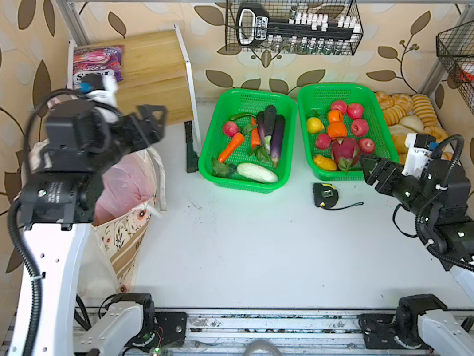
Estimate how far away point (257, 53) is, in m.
1.115
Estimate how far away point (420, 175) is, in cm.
68.6
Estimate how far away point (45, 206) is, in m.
0.402
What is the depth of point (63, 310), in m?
0.389
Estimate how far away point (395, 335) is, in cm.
73.5
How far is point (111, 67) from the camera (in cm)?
81.4
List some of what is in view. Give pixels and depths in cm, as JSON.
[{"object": "purple eggplant", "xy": [270, 124], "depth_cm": 107.0}, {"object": "black white tool set", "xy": [253, 25], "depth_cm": 84.9}, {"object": "yellow lemon", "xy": [314, 125], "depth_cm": 109.0}, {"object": "orange tangerine", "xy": [336, 129], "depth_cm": 105.7}, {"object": "white cucumber", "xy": [251, 170], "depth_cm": 97.9}, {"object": "red apple", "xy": [360, 128], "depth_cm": 107.1}]
